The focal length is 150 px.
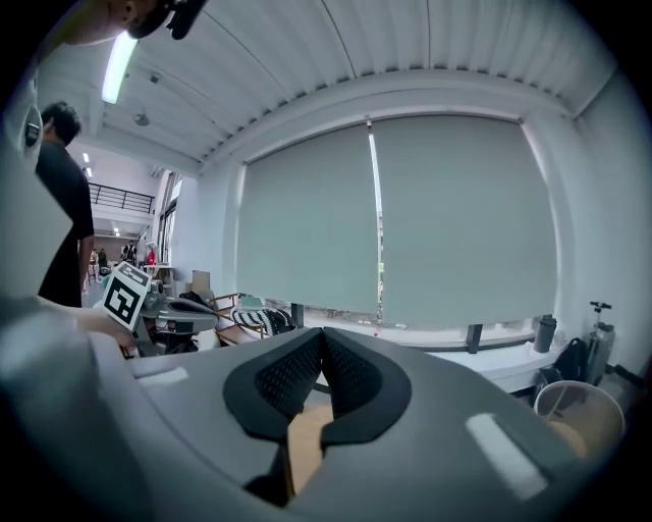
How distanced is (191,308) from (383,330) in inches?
57.54

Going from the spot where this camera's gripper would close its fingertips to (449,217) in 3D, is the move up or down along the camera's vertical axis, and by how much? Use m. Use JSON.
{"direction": "up", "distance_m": 0.342}

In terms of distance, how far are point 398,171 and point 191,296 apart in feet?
8.79

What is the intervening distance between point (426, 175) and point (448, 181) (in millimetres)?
191

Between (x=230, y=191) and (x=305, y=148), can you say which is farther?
(x=230, y=191)

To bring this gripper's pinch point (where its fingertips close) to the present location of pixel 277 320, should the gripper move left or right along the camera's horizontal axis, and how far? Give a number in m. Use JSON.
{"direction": "left", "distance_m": 0.385}

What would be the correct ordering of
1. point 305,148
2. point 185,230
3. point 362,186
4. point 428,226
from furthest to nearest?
point 185,230
point 305,148
point 362,186
point 428,226

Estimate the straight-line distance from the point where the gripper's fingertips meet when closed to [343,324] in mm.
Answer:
1500

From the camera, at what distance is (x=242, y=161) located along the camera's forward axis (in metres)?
1.86

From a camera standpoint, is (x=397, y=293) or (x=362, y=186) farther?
(x=362, y=186)

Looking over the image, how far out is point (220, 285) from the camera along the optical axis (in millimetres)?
1720

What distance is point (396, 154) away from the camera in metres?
1.14

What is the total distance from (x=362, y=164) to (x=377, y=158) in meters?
0.15

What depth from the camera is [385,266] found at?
1.17m

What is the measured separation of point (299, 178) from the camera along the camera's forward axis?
1.52 metres

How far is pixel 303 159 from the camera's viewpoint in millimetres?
1511

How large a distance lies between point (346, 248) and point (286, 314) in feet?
2.58

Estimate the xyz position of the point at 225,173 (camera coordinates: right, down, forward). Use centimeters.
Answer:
(-140.6, -115.6, 181.2)

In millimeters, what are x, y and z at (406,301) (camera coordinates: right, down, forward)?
(635, 355, 1083)

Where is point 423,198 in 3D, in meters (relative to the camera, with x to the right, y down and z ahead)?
(0.778, -0.452, 1.057)

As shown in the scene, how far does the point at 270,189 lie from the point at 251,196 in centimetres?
34.3

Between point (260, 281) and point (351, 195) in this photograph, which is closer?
point (351, 195)

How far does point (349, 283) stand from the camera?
4.197 ft

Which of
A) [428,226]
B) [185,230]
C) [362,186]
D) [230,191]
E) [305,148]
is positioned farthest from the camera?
[185,230]

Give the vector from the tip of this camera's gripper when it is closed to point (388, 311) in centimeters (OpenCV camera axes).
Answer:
(51.4, 39.3, 102.7)

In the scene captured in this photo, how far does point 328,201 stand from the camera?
1380 millimetres

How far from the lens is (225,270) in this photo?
1.75 metres
